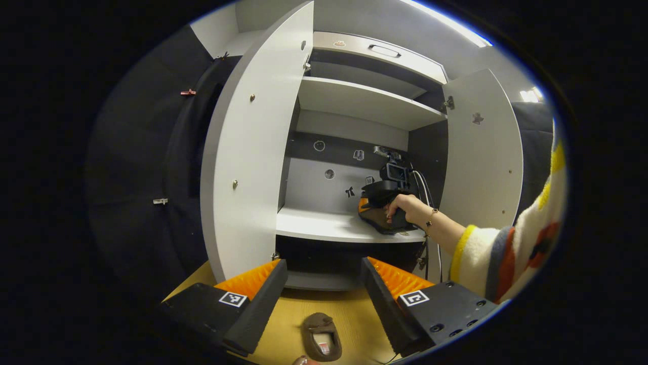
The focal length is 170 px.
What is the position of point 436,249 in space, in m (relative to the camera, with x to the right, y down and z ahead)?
(0.329, 0.209, 0.354)

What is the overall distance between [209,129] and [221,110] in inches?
0.82

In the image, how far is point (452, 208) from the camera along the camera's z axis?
1.095 ft

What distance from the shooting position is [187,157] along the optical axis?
69.1 cm

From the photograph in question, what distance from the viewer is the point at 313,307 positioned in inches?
15.34

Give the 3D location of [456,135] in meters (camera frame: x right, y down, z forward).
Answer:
(0.393, -0.170, 0.335)

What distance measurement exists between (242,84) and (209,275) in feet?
2.16

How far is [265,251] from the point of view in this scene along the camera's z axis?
28.9 centimetres

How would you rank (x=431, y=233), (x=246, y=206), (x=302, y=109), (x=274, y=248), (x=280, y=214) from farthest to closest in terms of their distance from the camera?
(x=302, y=109), (x=280, y=214), (x=274, y=248), (x=431, y=233), (x=246, y=206)

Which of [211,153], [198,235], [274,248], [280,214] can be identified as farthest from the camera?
[198,235]

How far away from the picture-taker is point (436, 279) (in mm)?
301

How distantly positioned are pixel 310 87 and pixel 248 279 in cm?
51.6

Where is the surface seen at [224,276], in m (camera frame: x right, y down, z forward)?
(-0.106, 0.108, 0.123)

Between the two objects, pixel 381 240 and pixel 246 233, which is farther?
pixel 381 240

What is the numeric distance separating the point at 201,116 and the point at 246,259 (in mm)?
973

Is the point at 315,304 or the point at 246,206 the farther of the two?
the point at 315,304

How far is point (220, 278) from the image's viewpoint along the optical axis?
0.12m

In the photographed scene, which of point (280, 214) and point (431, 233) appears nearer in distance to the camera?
point (431, 233)

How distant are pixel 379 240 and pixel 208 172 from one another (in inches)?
16.25

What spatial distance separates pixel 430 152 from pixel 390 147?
0.19m

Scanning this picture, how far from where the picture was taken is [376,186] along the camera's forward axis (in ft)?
1.28

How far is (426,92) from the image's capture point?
1.530 ft

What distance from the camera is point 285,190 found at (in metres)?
0.61
